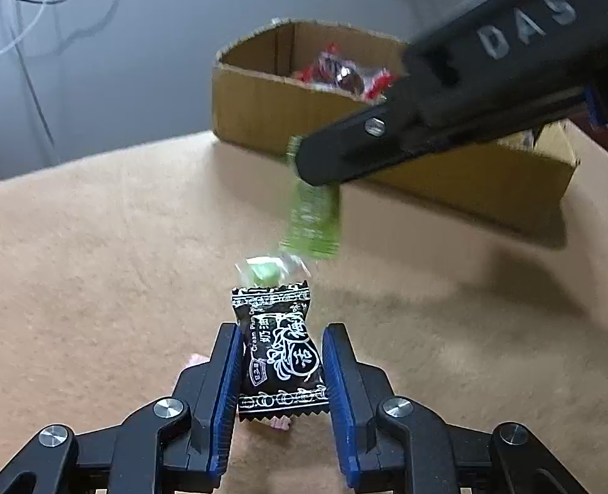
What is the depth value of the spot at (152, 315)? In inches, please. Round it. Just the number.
7
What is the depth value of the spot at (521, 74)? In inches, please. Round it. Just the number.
2
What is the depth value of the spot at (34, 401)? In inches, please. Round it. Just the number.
5
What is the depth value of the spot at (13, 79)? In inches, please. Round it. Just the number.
18
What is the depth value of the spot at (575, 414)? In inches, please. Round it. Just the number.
6
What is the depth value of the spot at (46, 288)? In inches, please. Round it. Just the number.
7
